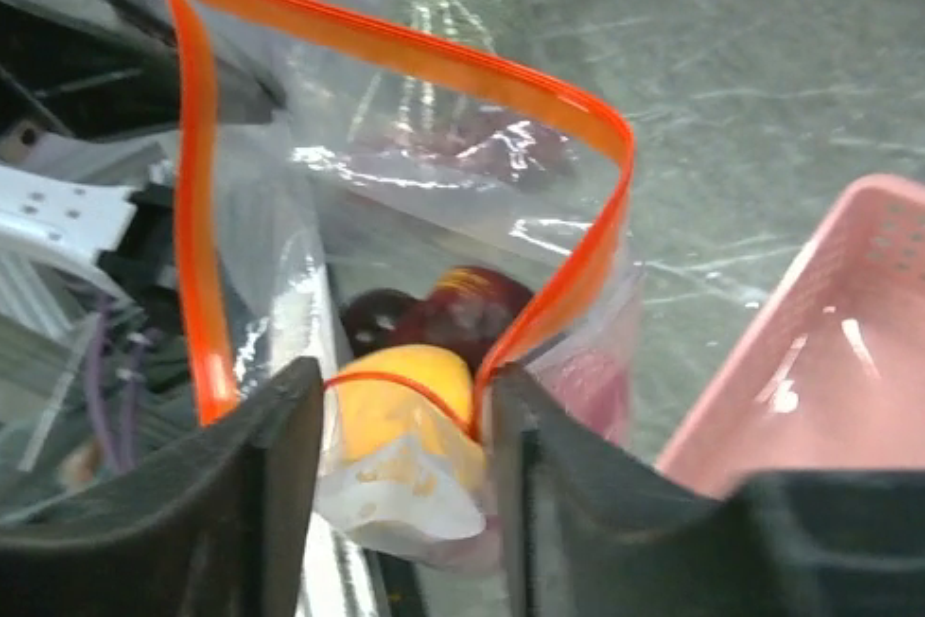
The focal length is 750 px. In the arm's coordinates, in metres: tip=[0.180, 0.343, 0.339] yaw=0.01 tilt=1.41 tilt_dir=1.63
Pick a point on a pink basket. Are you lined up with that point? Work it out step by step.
Pink basket: pixel (882, 362)
Where the gripper would land if lowered straight down: (606, 588)
Error right in the picture ≈ 0.172 m
Error up in the picture ≈ 0.114 m
Picture right, in the arm's axes = (cos(yaw), sin(yaw)) = (cos(0.01), sin(0.01)) = (1.000, 0.010)
Picture up, in the arm's axes = (-sin(yaw), cos(yaw)) = (-0.010, 1.000)
Move = error right · picture right + error up · picture up = 0.172 · (1.000, 0.010) + 0.114 · (-0.010, 1.000) = (0.171, 0.116) m
Goal = tip + move = (0.180, 0.343) + (0.171, 0.116) = (0.351, 0.459) m
Distance to move = √(0.171² + 0.116²) = 0.207 m
Lined up (within 0.02 m)? 0.207 ≥ 0.02, so no
